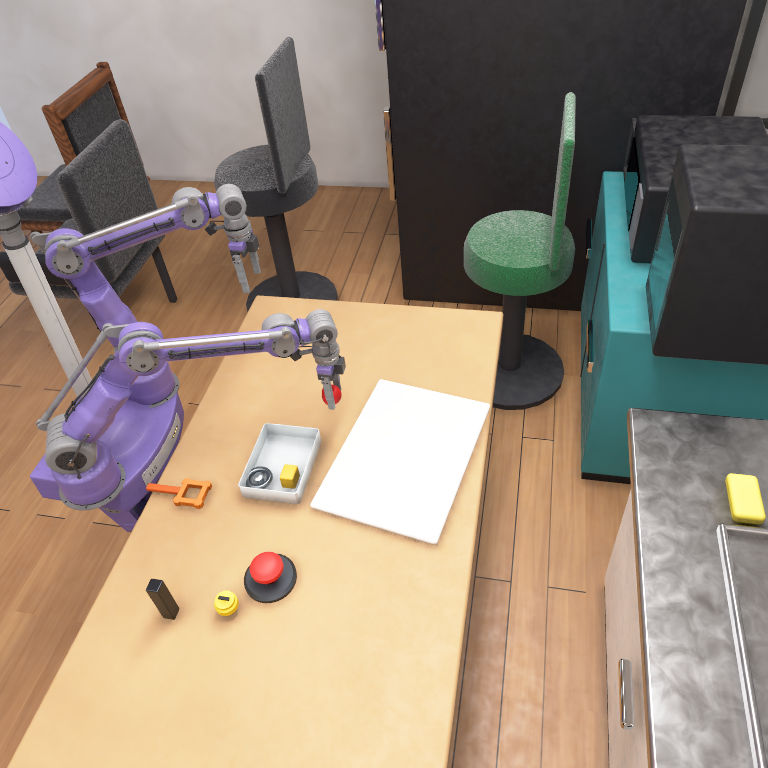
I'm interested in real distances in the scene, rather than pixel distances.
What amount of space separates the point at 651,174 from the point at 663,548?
1320mm

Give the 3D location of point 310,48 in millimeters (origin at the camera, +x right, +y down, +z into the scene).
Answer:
(-430, -1964, 4011)

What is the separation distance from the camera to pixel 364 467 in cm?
180.1

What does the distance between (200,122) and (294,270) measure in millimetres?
1617

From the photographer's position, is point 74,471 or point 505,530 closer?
point 74,471

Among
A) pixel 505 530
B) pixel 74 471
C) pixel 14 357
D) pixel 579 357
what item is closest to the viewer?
pixel 74 471

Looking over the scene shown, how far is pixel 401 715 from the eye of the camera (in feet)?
4.50

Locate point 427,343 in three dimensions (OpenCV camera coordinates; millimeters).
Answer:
(137, -127, 2153)

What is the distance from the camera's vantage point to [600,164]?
2.94m

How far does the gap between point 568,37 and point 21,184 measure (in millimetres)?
2104

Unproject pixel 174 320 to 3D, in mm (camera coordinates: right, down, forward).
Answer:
(-1135, -344, 3714)

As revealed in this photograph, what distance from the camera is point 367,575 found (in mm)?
1596

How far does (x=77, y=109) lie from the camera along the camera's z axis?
3.44 metres

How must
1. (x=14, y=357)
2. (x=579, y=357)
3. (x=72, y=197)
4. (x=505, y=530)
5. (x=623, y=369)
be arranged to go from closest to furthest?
(x=623, y=369) < (x=505, y=530) < (x=72, y=197) < (x=579, y=357) < (x=14, y=357)

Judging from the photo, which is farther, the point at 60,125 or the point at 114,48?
the point at 114,48

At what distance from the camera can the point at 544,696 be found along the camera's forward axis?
86.24 inches

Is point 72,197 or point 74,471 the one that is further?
point 72,197

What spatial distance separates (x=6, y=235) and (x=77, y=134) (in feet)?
7.68

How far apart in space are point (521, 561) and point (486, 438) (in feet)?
2.86

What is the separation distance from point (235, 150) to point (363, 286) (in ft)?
5.12

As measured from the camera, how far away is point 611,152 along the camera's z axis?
2.90m

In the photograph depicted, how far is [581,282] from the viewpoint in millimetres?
3381

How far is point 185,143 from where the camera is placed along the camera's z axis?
462.4cm
